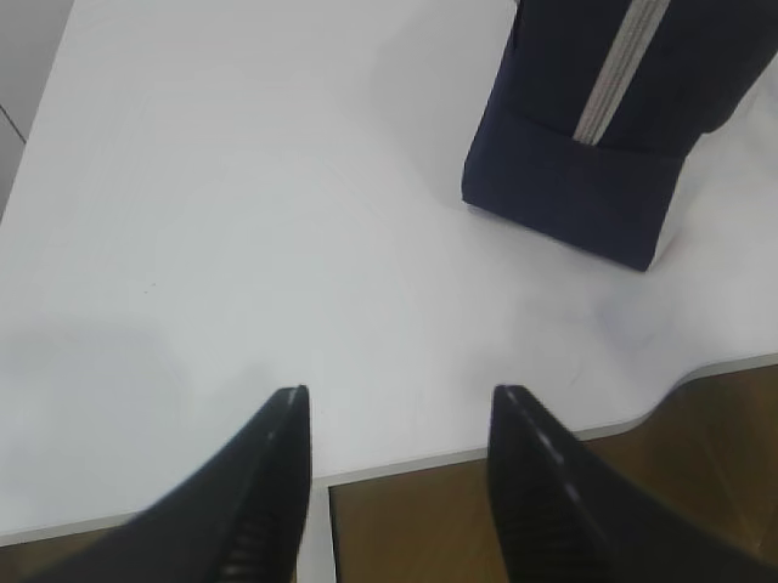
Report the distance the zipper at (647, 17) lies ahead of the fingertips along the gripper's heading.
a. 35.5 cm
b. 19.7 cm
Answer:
b.
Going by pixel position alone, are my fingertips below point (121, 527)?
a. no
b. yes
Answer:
a.
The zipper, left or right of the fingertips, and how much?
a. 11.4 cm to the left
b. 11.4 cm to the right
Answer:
b.
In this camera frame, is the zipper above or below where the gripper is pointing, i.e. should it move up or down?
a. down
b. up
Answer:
b.
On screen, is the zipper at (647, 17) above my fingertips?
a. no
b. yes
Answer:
b.
